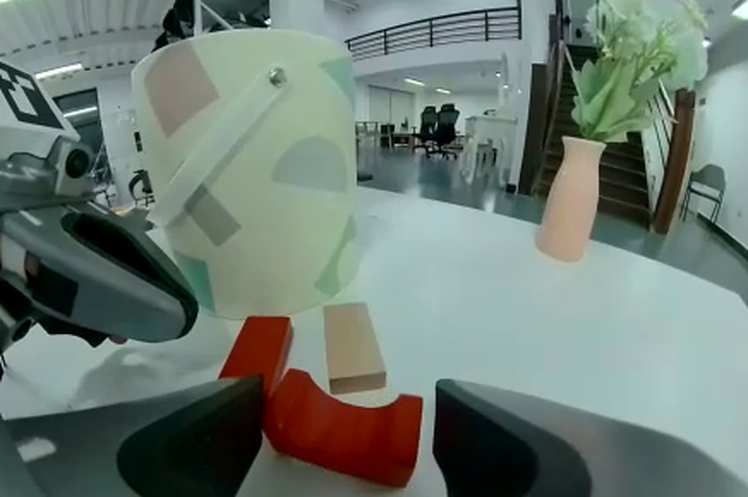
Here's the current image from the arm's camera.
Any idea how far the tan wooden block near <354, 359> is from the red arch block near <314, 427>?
4.9 cm.

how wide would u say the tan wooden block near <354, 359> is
2.9 cm.

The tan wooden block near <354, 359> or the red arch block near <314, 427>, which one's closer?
The red arch block.

